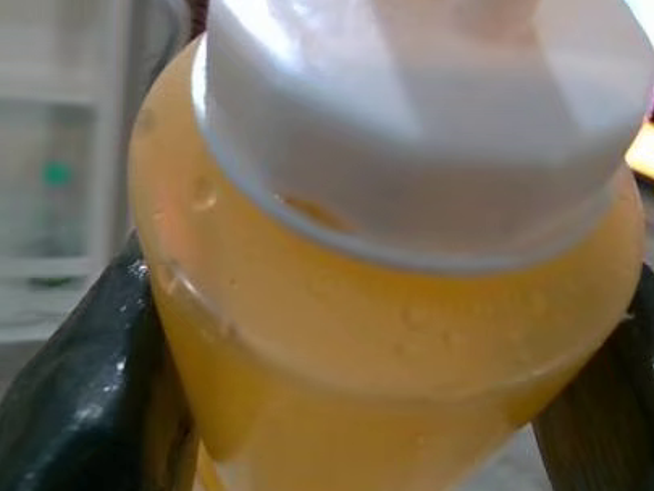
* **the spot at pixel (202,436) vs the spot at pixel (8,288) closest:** the spot at pixel (202,436)
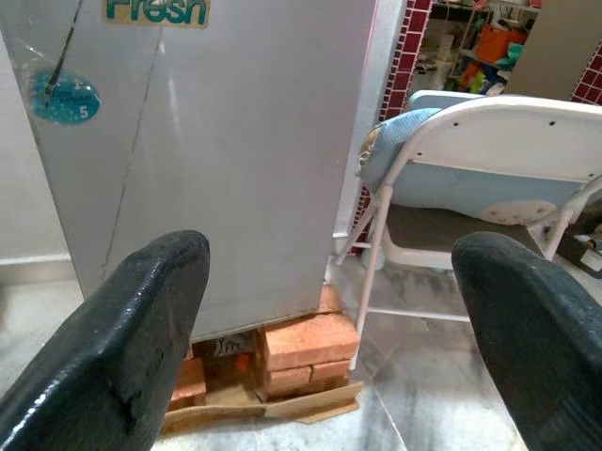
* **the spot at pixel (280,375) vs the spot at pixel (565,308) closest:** the spot at pixel (565,308)
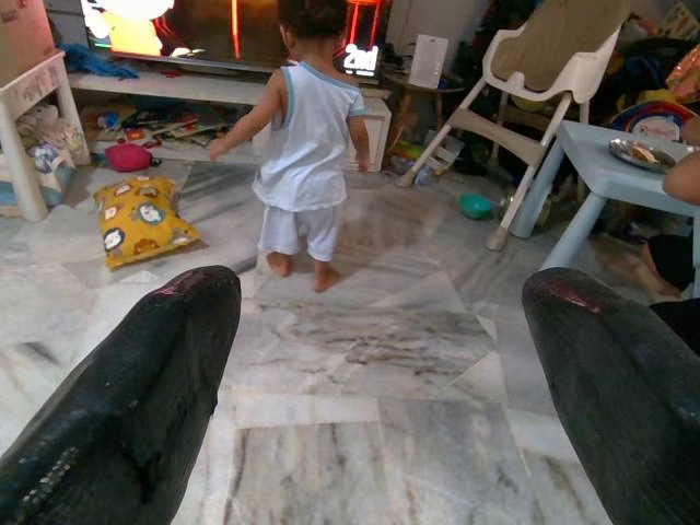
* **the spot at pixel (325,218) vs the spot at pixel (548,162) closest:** the spot at pixel (325,218)
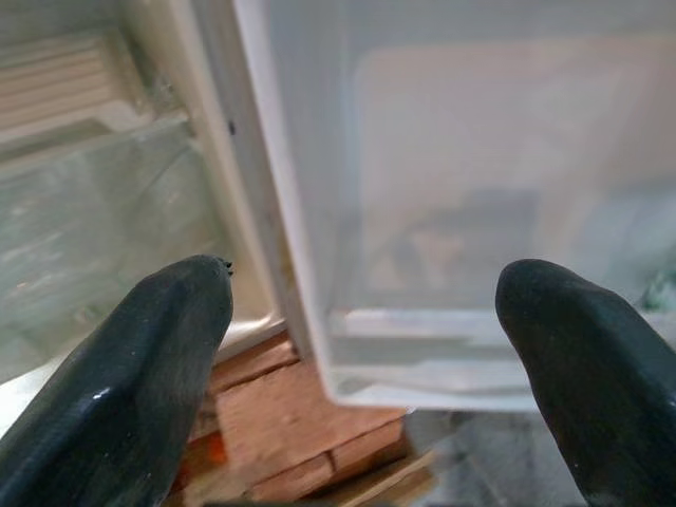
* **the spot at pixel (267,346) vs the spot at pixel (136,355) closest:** the spot at pixel (136,355)
